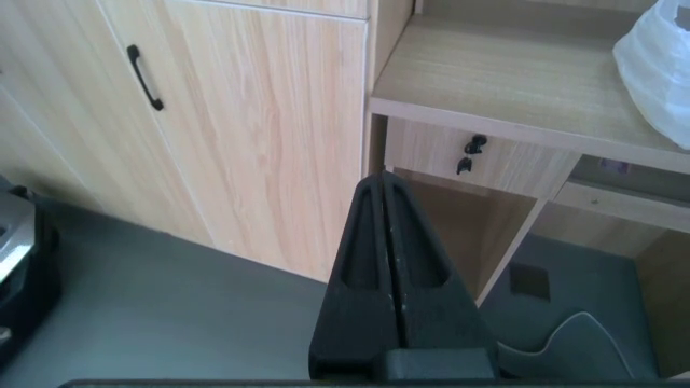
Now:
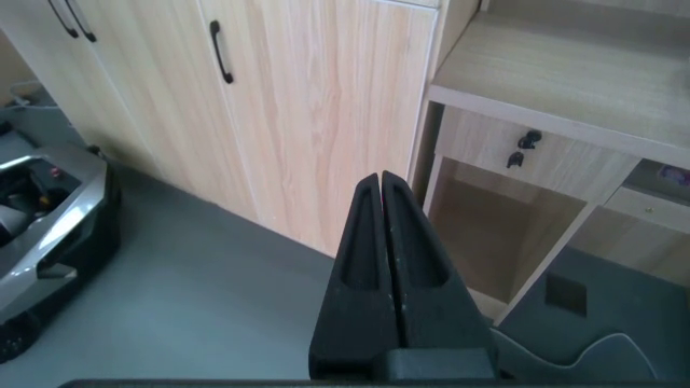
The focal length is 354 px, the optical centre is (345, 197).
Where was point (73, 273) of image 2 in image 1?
[7, 333]
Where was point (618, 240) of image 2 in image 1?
[571, 223]
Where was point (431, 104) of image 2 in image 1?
[374, 116]
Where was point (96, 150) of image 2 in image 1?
[22, 190]
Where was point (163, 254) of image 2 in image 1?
[113, 295]
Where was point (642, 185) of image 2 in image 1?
[585, 178]
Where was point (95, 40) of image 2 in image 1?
[2, 73]
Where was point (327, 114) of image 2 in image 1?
[268, 135]
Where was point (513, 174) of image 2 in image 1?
[464, 178]
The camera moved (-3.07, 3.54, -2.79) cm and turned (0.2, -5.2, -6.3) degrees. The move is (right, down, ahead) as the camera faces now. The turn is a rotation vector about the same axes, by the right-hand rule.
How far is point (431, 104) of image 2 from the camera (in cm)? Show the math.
In image 1: (374, 116)
Lens distortion: small
Without the rotation = (374, 116) rotated by (-0.2, 5.2, 6.3) degrees = (415, 122)
Parallax in y = 122 - 104 = 18 px
Pixels from centre = 122 - 197 = -75 px
Depth = (focal length * move down - pixels from centre * move ahead) / parallax = (354 * 3.54 - (-75) * (-2.79)) / 18 = (1253.16 - 209.25) / 18 = 1043.91 / 18 = 58.0 cm
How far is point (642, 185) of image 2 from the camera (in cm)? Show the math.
In image 1: (585, 178)
Lens distortion: small
Without the rotation = (585, 178) rotated by (-0.2, 5.2, 6.3) degrees = (636, 208)
Parallax in y = 208 - 185 = 23 px
Pixels from centre = 208 - 197 = 11 px
Depth = (focal length * move down - pixels from centre * move ahead) / parallax = (354 * 3.54 - 11 * (-2.79)) / 23 = (1253.16 - (-30.69)) / 23 = 1283.85 / 23 = 55.8 cm
